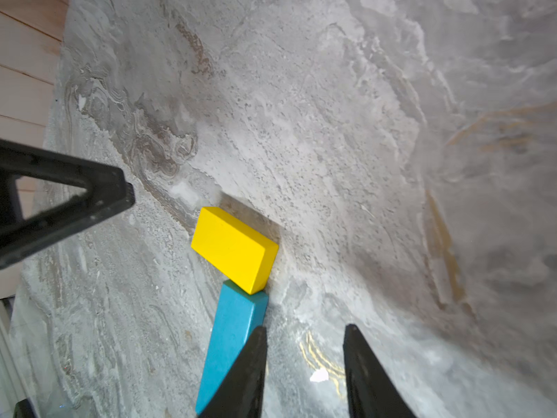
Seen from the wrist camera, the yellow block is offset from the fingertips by 5.3 cm left.
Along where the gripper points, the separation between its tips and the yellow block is 6.2 cm.
